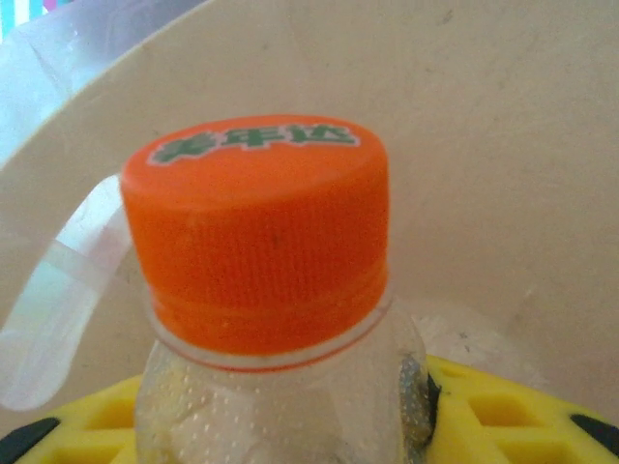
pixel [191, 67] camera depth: 13.9 cm
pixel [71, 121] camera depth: 12.3 cm
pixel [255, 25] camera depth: 13.9 cm
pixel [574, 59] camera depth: 13.3 cm
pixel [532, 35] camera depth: 13.4 cm
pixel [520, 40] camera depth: 13.7 cm
